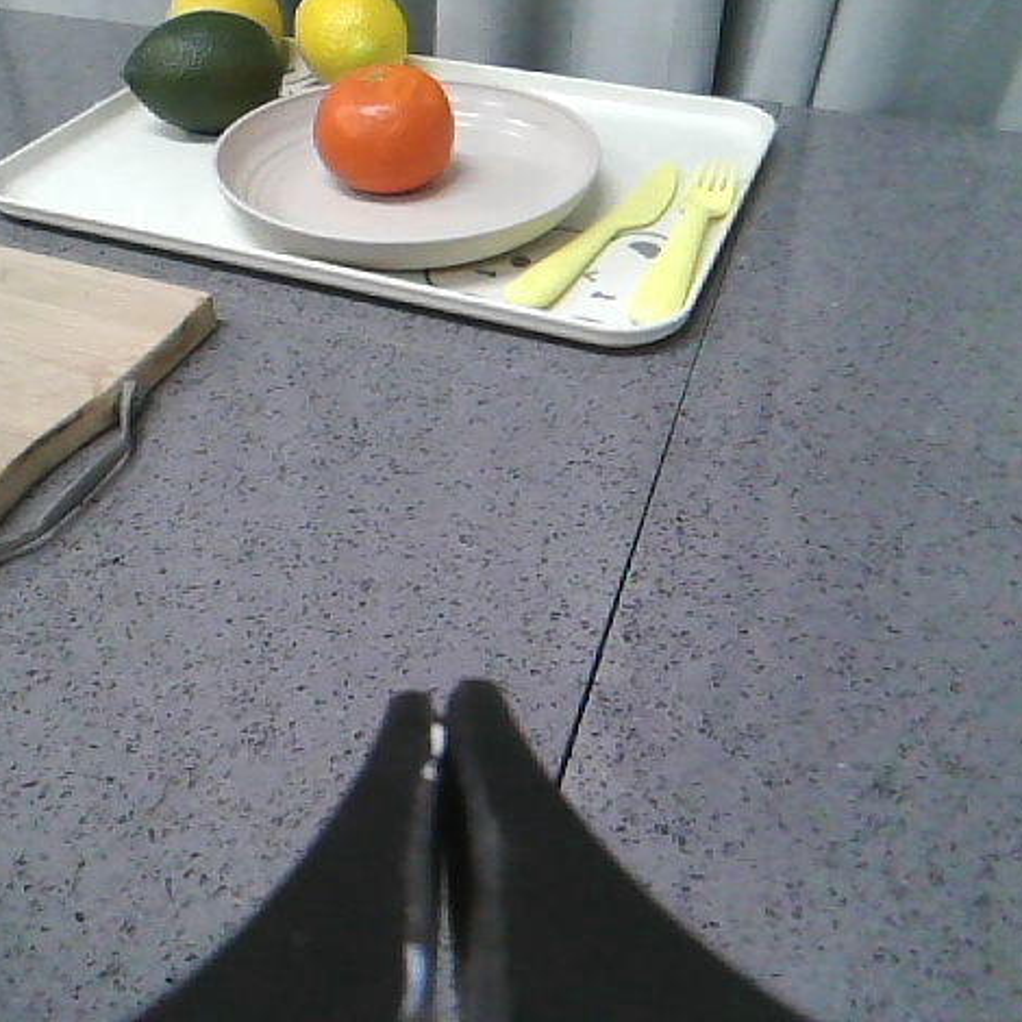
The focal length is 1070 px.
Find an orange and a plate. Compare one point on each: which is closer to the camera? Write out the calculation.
Orange: pixel (383, 125), depth ≈ 52.4 cm
Plate: pixel (522, 168), depth ≈ 58.6 cm
Depths: 52.4 < 58.6
Closer: orange
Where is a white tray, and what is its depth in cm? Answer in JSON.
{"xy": [118, 175], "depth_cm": 59.3}
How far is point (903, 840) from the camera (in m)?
0.29
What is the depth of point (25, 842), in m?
0.29
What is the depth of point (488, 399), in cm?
43.6
